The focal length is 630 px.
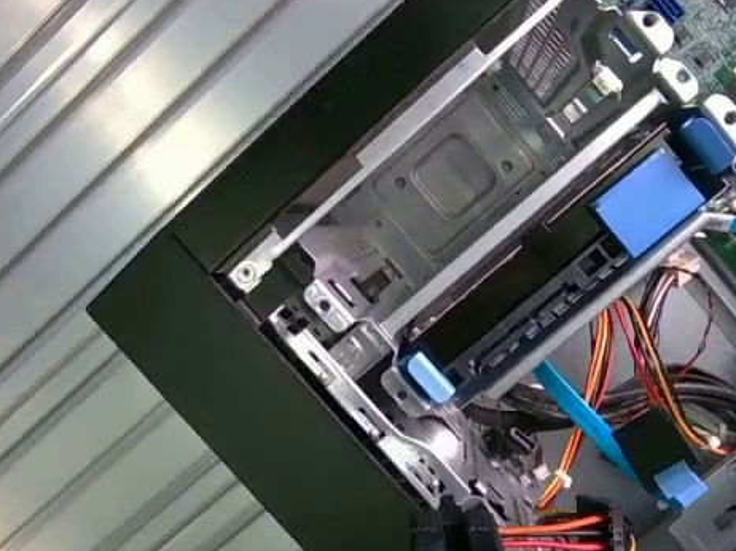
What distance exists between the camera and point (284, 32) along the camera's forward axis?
35.1 centimetres

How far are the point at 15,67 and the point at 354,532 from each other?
330 millimetres

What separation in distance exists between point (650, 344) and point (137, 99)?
0.30 meters

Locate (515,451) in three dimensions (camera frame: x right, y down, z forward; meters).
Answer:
(0.067, 0.080, 0.281)

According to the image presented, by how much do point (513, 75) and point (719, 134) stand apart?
16.0cm

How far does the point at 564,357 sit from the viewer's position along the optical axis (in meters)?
0.34

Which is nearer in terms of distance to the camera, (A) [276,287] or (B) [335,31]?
(A) [276,287]

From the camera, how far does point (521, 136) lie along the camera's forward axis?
0.33 metres

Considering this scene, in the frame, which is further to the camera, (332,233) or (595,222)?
(332,233)

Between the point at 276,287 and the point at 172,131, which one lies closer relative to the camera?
the point at 276,287

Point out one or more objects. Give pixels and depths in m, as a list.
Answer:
- disk (545,319): 0.197 m

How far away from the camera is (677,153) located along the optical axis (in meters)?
0.18

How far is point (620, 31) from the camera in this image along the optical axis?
0.18m

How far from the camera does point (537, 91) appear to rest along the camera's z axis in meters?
0.30

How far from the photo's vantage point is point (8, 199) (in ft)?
1.25

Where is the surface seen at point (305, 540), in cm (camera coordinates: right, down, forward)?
(-1.9, 7.9, 18.7)

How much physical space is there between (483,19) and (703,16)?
0.658ft

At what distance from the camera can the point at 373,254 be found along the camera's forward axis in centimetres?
31.3
